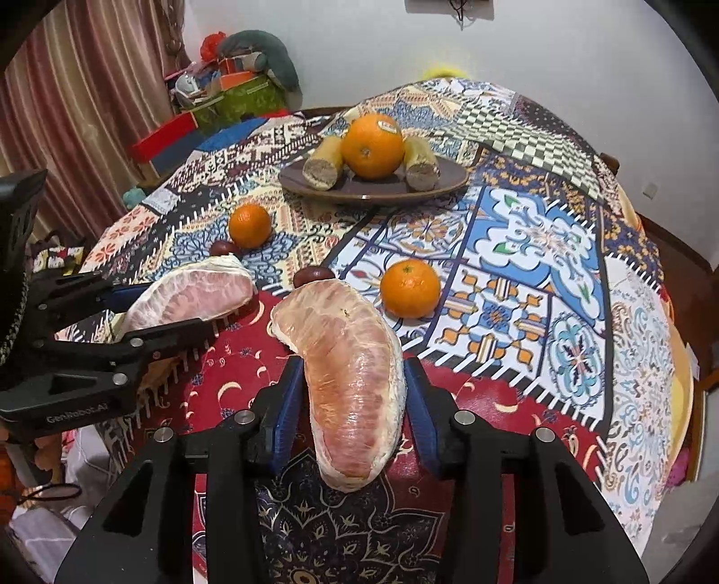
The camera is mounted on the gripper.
Query: Estimate how far the peeled pomelo segment at (350, 351) lies from the brown plate at (450, 177) in the physical scene.
[A] 213mm
[B] 426mm
Result: [A] 213mm
Query: What's the depth of the patchwork cloth at (548, 311) in this frame?
[A] 139mm
[B] 301mm
Result: [A] 139mm
Query: Confirm or deny: the peeled pomelo segment at (350, 351) is wider than 50mm.
[A] Yes
[B] No
Result: [B] No
Query: Which is closest to the camera between the brown plate and the peeled pomelo segment at (350, 351)?
[A] the brown plate
[B] the peeled pomelo segment
Result: [B] the peeled pomelo segment
Query: Let me know the depth of the small dark red fruit at (318, 270).
[A] 172mm
[B] 112mm
[C] 411mm
[D] 266mm
Result: [A] 172mm
